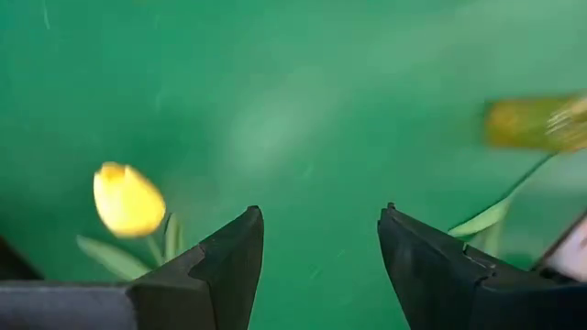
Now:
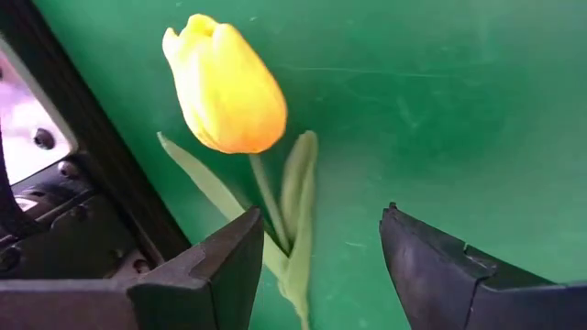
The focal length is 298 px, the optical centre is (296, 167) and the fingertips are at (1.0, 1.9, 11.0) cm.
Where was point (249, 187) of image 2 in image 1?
[144, 259]
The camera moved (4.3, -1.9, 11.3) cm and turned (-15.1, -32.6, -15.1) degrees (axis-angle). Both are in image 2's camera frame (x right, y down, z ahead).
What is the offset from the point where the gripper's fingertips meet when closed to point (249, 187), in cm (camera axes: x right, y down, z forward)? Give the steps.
In image 1: (144, 259)
Lens distortion: small
With the camera's turn undone = (144, 259) rotated by (15.1, 32.6, 15.1) degrees = (320, 156)
Parallax in x = 320 - 249 = 71 px
Pixels from centre = 320 - 296 = 24 px
Depth = (focal length × move right - pixels from centre × move ahead) / parallax = (298 × 4.3 - 24 × 11.3) / 71 = (1281.4 - 271.2) / 71 = 1010.2 / 71 = 14.2 cm
Right of the camera = (x - centre x) × depth / focal length = (249 - 296) × 14.2 / 298 = -2.2 cm
Down from the camera = (y - centre y) × depth / focal length = (187 - 167) × 14.2 / 298 = 1.0 cm
Offset = (right, down, depth) - fingertips = (-2.2, 1.0, 14.2) - (1.0, 1.9, 11.0) = (-3.2, -0.9, 3.2) cm
Would closing now pinch that exact spot? no
